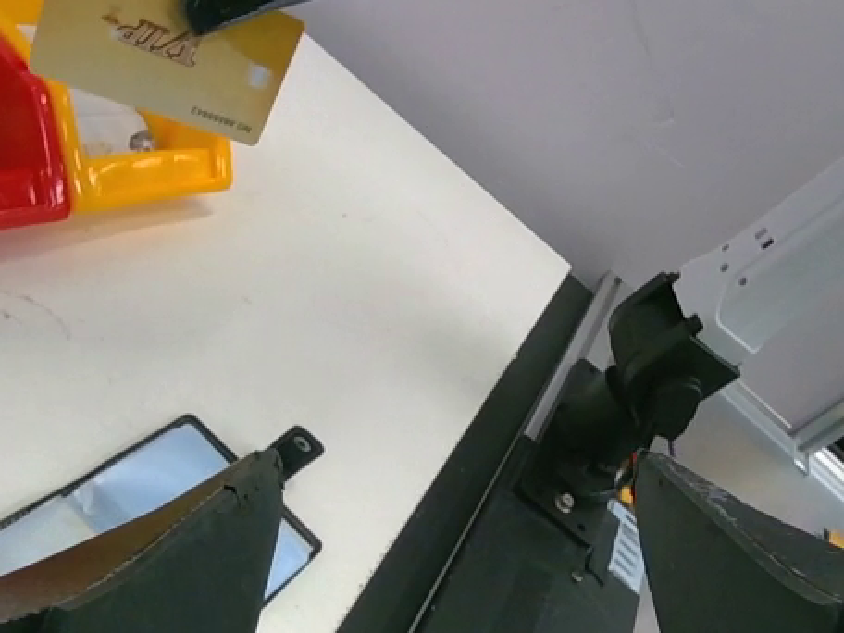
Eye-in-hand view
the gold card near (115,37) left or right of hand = left
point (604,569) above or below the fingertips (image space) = below
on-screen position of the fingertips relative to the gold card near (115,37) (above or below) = below
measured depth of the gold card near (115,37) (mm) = 252
